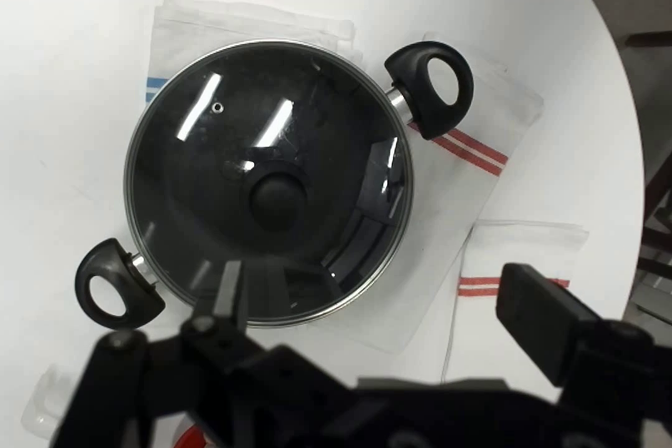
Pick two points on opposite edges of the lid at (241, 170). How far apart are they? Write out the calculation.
Physical size ≈ 24.5 cm
Opposite edges: (135, 133), (403, 228)
Apparent size = sqrt((403 - 135)^2 + (228 - 133)^2) = 284 px
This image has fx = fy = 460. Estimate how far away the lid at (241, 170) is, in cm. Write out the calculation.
Depth = focal length * physical size / apparent size = 460 * 24.5 / 284 = 39.7 cm
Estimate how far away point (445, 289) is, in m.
0.566
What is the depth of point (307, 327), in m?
0.561
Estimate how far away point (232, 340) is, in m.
0.109
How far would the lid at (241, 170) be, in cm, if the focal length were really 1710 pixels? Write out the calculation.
Depth = focal length * physical size / apparent size = 1710 * 24.5 / 284 = 147.5 cm
